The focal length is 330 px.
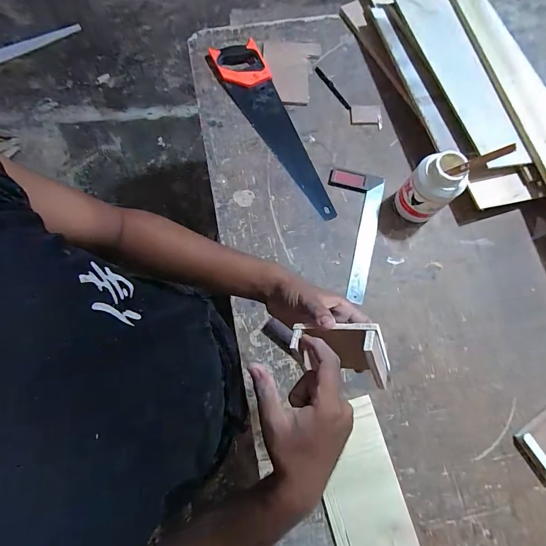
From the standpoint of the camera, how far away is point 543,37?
897 millimetres

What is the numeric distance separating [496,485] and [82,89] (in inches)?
86.59

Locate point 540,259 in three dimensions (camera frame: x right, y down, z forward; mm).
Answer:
(601, -31, 736)

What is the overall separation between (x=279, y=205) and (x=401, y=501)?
2.048 ft

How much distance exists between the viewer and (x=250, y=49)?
0.82m

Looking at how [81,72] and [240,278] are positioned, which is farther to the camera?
[81,72]

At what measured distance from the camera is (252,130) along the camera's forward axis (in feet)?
2.58

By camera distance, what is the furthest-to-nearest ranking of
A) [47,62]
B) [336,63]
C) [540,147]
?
[47,62], [336,63], [540,147]

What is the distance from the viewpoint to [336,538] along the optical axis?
580 millimetres

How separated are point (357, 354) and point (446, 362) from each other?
404mm

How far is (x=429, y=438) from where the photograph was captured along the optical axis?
632mm

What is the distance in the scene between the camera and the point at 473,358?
0.67 metres

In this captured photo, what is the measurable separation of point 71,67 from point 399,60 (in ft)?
5.51

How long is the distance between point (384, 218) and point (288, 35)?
568 mm

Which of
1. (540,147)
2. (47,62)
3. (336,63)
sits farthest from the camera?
(47,62)

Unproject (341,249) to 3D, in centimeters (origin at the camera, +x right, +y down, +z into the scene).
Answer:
(15.0, -5.1, 71.7)

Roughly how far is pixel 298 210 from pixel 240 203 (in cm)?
13.2

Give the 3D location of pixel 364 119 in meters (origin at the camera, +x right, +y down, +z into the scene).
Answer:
(0.227, -0.381, 0.811)

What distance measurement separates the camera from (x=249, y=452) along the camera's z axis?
0.61 meters

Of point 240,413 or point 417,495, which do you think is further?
point 417,495

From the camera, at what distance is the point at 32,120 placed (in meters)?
1.60

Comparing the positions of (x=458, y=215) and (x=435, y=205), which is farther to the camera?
(x=458, y=215)

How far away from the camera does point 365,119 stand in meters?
0.81
